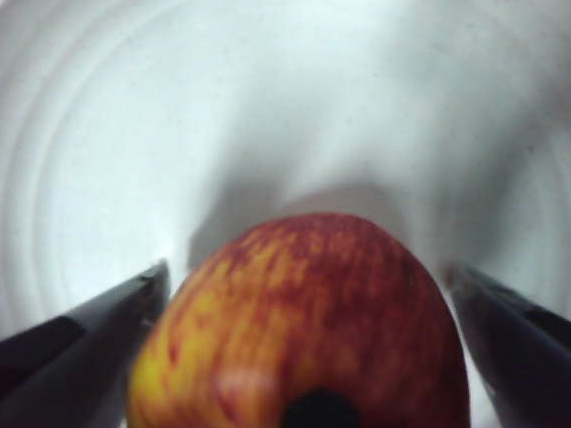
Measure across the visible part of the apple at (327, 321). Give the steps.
Real span: about 6.0 cm
Endpoints: (159, 321), (452, 321)
Apparent span = 452 - 159 = 293 px
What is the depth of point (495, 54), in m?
0.11
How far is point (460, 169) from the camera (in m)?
0.13
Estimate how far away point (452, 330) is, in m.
0.09
